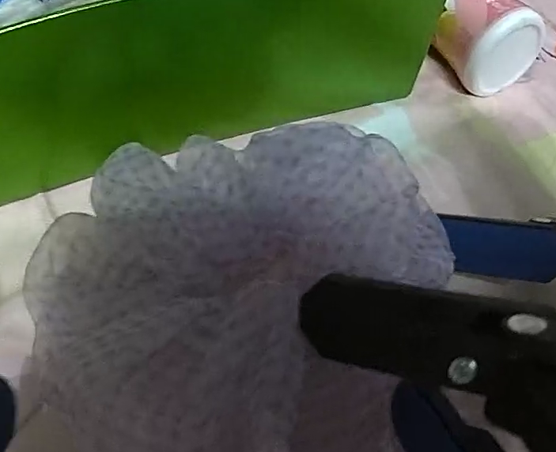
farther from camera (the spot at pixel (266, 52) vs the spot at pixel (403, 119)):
The spot at pixel (403, 119)
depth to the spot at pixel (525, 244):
14 cm
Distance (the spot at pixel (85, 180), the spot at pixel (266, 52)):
8 cm
